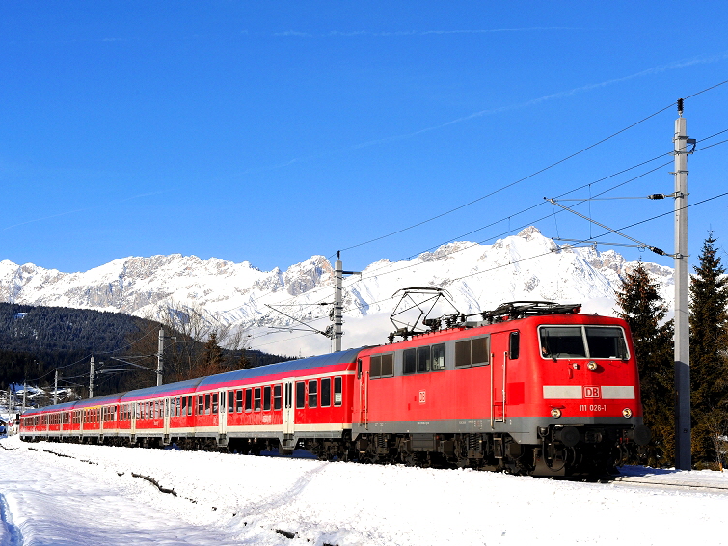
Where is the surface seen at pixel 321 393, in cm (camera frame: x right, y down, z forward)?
(-148, 420, 3094)

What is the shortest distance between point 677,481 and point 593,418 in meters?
2.26

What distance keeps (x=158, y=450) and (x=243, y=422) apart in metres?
7.44

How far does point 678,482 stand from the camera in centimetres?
1736

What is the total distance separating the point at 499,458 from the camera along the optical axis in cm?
2081

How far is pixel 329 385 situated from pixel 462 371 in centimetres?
908

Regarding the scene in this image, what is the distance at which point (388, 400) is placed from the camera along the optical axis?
86.2ft

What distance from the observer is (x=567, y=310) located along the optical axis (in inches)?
829

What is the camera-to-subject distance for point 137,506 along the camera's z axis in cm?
2412

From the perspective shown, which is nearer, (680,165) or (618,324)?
(618,324)

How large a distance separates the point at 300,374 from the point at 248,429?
533 cm

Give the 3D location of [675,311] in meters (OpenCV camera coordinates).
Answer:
(8.44, 1.03, 23.87)

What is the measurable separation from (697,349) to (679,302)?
23.5m

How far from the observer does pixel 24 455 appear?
56967mm

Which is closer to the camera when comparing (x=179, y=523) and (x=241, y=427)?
(x=179, y=523)

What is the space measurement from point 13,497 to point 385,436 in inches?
439

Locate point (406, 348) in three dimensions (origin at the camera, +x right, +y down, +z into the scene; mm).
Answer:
(1221, 2180, 25427)

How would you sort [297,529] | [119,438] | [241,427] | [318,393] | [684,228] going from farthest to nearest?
[119,438]
[241,427]
[318,393]
[684,228]
[297,529]

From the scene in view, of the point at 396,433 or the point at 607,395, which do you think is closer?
the point at 607,395

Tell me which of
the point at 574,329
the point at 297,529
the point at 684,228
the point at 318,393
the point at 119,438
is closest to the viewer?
the point at 297,529

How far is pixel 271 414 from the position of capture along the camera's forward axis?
3497 cm

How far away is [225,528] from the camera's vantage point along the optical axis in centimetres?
1908

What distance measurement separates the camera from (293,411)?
33.1m
